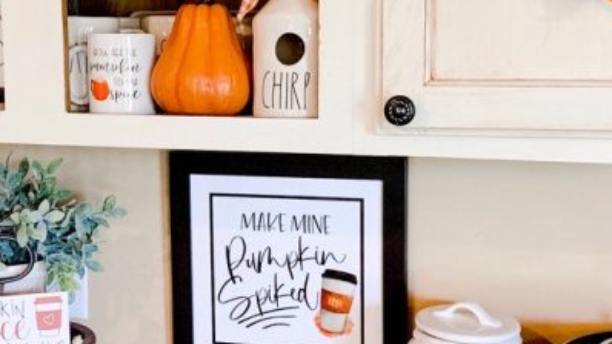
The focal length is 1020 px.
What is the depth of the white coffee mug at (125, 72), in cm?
122.9
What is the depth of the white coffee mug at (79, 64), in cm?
126.5
